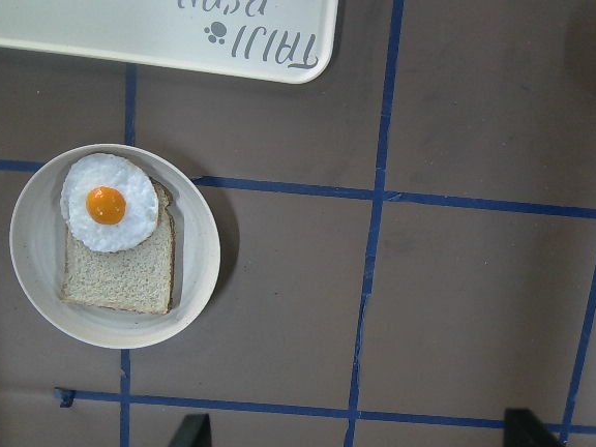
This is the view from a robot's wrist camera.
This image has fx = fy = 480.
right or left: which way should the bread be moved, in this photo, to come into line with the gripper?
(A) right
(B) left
(A)
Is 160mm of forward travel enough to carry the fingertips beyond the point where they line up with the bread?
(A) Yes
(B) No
(B)
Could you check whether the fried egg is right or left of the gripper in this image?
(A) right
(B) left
(B)
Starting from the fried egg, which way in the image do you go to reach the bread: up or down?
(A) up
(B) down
(B)
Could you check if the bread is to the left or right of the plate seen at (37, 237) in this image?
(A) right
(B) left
(A)
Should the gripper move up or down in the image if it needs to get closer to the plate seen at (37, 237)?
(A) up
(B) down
(A)
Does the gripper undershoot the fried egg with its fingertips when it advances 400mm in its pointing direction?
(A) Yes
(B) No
(B)
